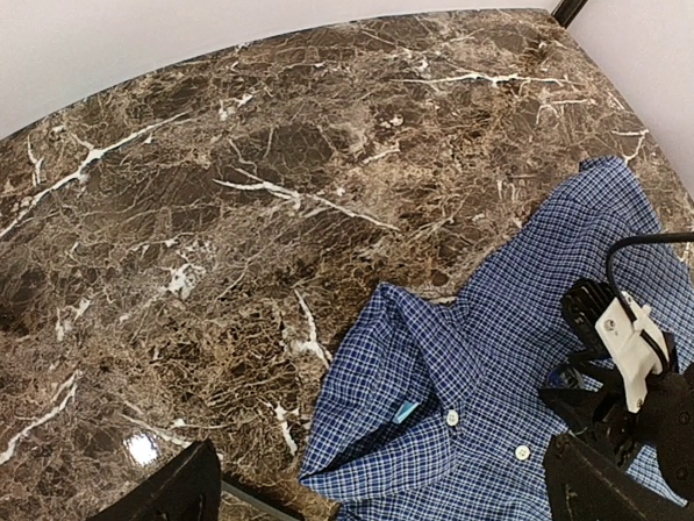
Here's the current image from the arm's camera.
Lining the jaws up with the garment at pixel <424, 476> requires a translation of 41 mm right and 167 mm down.
